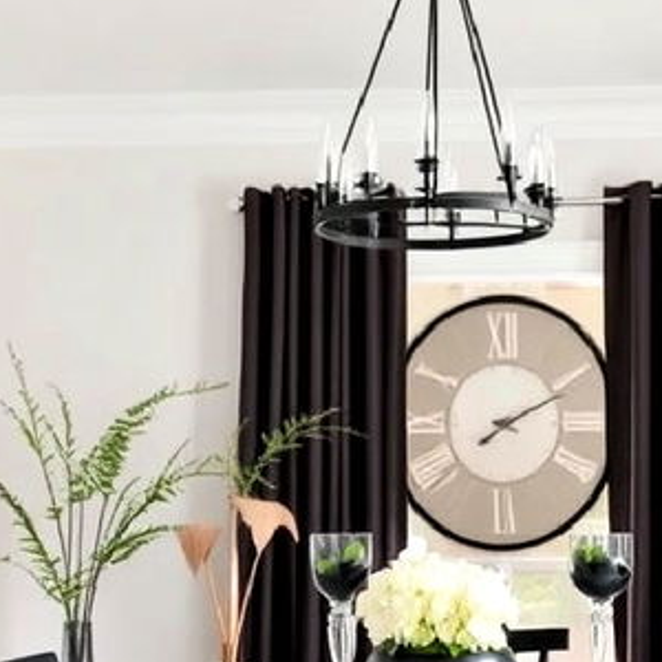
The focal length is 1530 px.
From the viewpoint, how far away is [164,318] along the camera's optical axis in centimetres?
589

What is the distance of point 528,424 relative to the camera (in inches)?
248

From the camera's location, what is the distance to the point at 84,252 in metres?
5.96

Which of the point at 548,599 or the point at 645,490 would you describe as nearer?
the point at 645,490

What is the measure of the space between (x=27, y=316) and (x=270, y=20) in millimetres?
1679

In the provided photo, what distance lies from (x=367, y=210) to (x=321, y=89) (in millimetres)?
2601

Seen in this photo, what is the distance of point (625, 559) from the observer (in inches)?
131

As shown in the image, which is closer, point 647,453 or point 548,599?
point 647,453

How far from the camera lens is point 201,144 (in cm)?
594

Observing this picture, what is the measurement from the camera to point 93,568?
5487 millimetres

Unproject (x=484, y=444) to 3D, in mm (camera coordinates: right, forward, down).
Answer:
(634, 6304, 469)

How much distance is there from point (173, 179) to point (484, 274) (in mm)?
1237

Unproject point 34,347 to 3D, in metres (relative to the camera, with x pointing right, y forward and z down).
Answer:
(-1.12, 5.94, 0.07)

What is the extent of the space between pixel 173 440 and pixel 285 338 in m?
0.59

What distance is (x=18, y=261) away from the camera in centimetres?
598

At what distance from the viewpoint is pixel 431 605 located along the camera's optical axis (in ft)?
9.11

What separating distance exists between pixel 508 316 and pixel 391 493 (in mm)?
1066

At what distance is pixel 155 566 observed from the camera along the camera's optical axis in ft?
19.0

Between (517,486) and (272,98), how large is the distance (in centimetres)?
185

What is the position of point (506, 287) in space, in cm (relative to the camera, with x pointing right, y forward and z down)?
(73, 641, -18)
